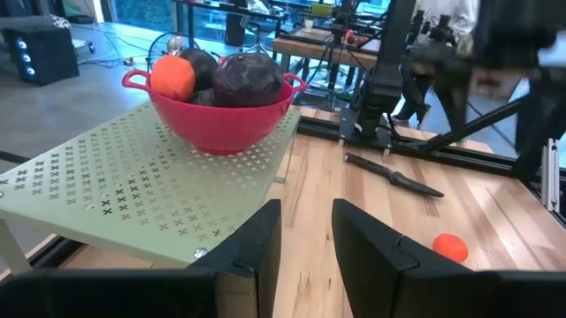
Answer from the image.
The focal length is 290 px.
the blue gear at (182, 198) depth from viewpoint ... not visible
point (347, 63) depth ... 176.6 centimeters
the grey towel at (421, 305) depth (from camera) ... not in the image
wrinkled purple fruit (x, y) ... (249, 78)
